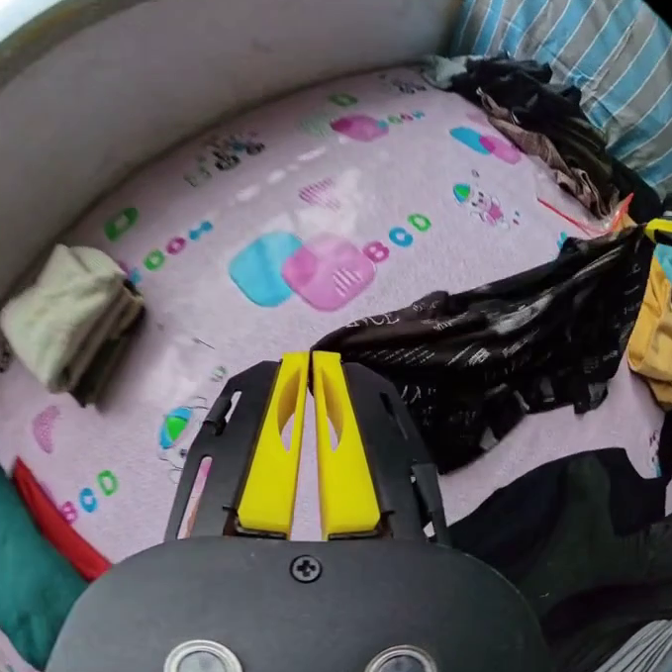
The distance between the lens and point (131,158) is 48.2 centimetres.
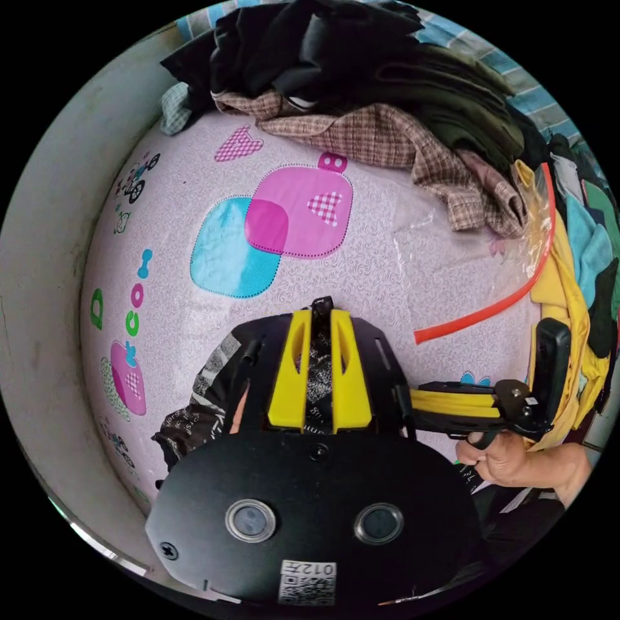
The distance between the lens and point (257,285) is 18.5 centimetres.
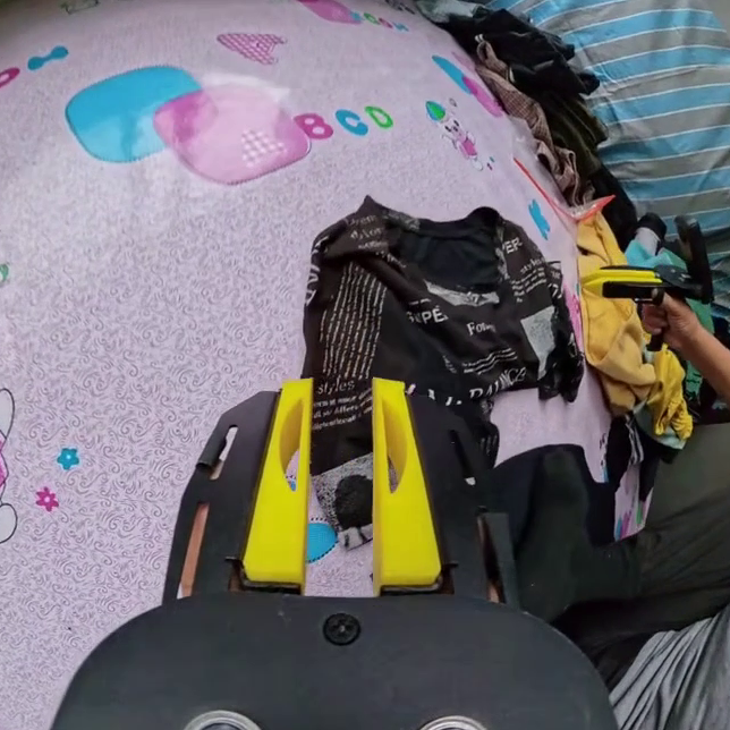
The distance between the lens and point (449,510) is 7.4 centimetres.
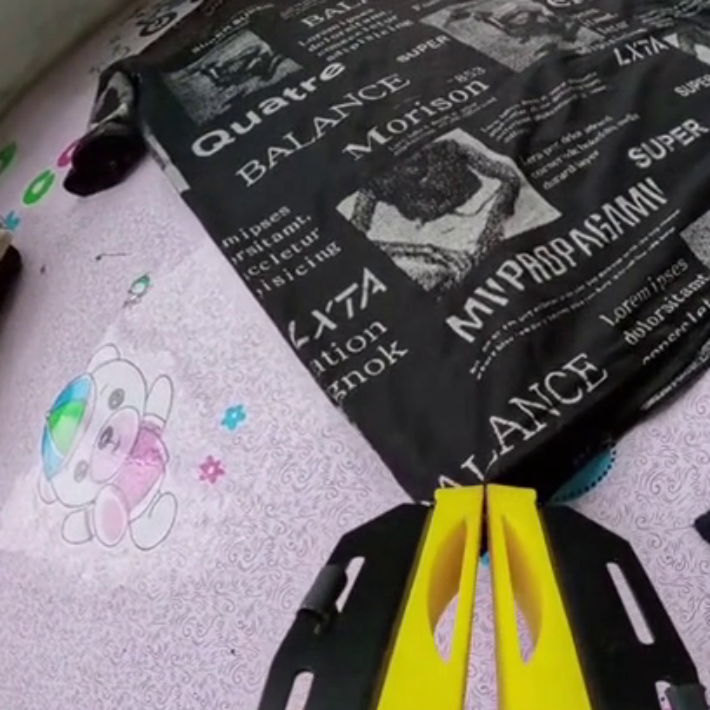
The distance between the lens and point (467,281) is 28.9 centimetres.
